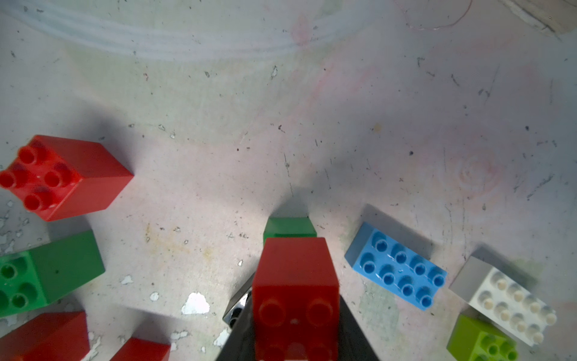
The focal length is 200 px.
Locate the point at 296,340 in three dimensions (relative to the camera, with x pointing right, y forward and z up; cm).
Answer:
(0.2, 7.3, -5.2)

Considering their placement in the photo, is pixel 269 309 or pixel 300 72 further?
pixel 300 72

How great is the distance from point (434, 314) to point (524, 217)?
0.105 metres

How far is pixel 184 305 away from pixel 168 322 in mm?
18

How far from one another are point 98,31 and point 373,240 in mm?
240

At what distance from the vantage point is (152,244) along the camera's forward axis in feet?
0.512

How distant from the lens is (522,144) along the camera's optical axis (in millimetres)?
163

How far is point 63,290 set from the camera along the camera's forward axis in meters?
0.126

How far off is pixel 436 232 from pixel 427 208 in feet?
0.068

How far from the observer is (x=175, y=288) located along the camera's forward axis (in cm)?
15.9

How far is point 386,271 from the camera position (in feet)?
0.461

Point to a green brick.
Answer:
(288,226)

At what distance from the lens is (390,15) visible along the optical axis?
153mm

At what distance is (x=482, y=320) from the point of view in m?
0.171

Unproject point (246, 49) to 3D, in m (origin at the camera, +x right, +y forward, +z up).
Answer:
(-0.033, 0.150, 0.094)

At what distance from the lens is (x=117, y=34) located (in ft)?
0.480

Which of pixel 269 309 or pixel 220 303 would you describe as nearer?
pixel 269 309

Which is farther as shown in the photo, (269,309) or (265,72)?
(265,72)
